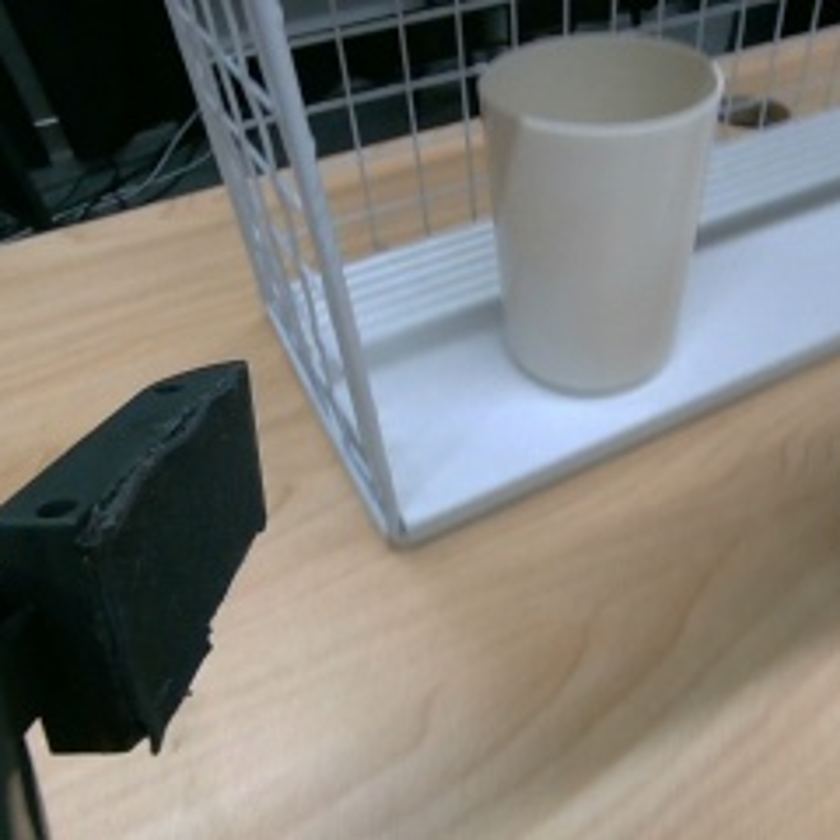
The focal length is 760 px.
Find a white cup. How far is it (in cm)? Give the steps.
Position in the image: (596, 99)
Edges: (495, 213), (698, 213)
Apparent span = 698 − 495 = 203 px
True span ≈ 6.3 cm
Depth = focal length × true span / apparent span = 760 × 6.3 / 203 = 23.6 cm
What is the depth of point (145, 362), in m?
0.329
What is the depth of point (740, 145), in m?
0.421
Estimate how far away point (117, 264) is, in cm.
38.4
